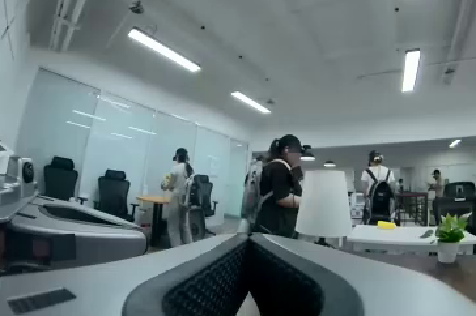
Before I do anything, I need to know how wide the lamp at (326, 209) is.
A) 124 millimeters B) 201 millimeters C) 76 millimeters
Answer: A) 124 millimeters
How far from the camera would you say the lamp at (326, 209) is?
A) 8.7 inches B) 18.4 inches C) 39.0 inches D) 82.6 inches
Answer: B) 18.4 inches
